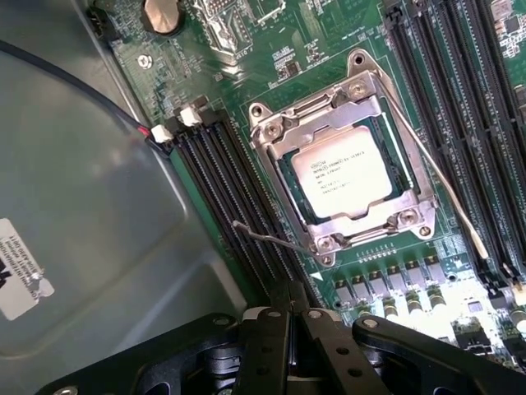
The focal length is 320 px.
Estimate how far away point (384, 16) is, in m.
0.143
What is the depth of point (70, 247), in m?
0.125
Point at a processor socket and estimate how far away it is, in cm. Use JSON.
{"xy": [340, 160], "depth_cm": 16.4}
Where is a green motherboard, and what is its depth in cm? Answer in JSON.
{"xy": [236, 53], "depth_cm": 16.8}
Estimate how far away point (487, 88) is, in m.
0.142
